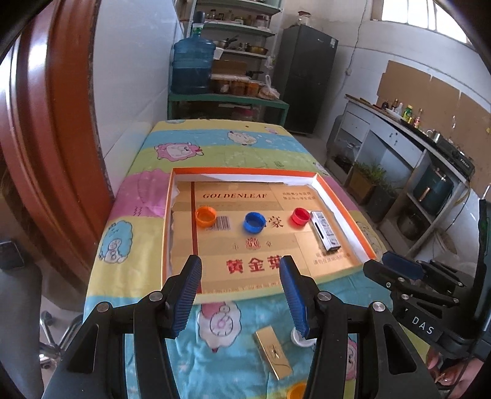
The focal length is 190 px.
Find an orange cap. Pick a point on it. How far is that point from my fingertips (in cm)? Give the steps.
Where the fingertips would meet: pixel (241, 259), depth ≈ 13.1 cm
Orange cap: pixel (206, 216), depth ≈ 27.2 cm
Forward = object depth - fingertip depth = 27.2 - 13.1 = 14.1 cm
Right of the fingertips ≈ -5.2 cm
Down from the fingertips ≈ -2.6 cm
Straight-line distance = sqrt(forward^2 + right^2 + down^2) = sqrt(14.1^2 + (-5.2)^2 + (-2.6)^2) = 15.3 cm
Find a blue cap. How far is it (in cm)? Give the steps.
Pixel: (254, 222)
Edges: (251, 234), (258, 212)
Size in the image = sqrt((258 - 251)^2 + (234 - 212)^2) = 23 px
Real size ≈ 3.5 cm
Distance from the camera = focal length * real size / size in the image = 190 * 3.5 / 23 = 28.9 cm
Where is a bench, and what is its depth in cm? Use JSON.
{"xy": [215, 144], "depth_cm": 48.1}
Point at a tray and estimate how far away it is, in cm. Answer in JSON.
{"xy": [344, 212], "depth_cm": 31.3}
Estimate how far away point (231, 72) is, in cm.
104.6
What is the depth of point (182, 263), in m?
0.22
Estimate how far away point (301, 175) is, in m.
0.39
